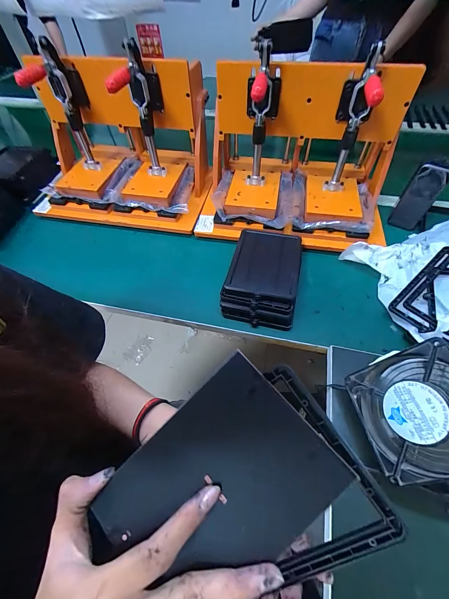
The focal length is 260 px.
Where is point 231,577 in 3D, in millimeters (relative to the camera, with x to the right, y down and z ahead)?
(4, 157, 149)

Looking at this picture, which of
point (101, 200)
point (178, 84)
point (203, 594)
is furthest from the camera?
point (101, 200)

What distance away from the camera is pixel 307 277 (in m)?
0.50

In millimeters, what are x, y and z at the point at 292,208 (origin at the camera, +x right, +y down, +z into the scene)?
(135, -180, 520)

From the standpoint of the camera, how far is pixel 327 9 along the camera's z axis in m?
1.04

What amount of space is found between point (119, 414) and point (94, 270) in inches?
15.64

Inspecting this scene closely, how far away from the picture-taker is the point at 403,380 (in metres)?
0.29

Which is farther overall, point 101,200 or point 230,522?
point 101,200

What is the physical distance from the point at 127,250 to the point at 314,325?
1.418 ft

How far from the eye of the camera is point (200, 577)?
15.1 centimetres

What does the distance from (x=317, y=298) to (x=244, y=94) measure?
0.39 metres

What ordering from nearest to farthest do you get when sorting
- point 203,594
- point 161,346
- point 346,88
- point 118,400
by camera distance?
1. point 203,594
2. point 118,400
3. point 346,88
4. point 161,346

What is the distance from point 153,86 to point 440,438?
0.68 meters

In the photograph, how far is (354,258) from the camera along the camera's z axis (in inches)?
19.81

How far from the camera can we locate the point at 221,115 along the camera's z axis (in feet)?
1.70

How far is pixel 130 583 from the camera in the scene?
139mm

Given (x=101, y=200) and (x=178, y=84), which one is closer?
(x=178, y=84)

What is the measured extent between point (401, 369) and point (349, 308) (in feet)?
0.56

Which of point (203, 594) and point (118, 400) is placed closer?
point (203, 594)

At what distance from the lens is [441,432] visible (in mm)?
254

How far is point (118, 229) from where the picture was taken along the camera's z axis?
0.59 m

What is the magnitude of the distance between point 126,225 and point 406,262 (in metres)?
0.57

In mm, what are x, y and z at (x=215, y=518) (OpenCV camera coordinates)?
(-6, 139, 168)
